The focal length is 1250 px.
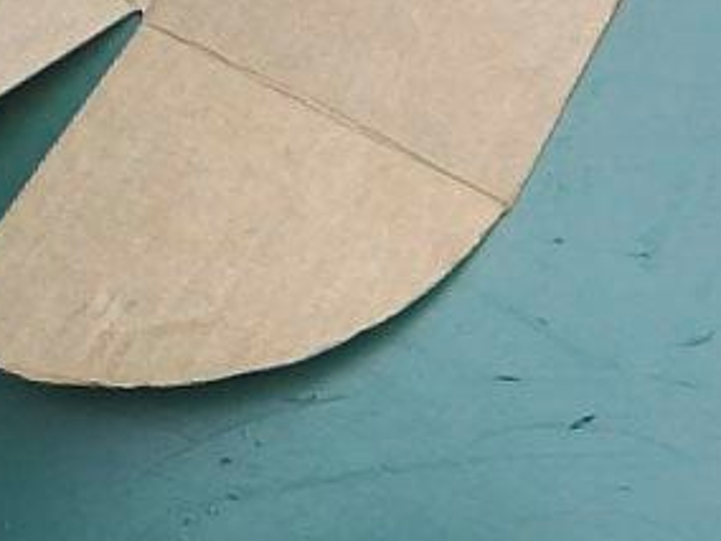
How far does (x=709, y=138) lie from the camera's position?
21.0 cm

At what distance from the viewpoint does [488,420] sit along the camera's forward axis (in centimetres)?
19.6

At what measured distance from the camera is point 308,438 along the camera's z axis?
0.646 ft

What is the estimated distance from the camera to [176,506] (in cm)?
19.4

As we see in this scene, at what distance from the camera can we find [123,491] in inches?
7.71

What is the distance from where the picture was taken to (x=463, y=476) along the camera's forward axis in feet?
0.633
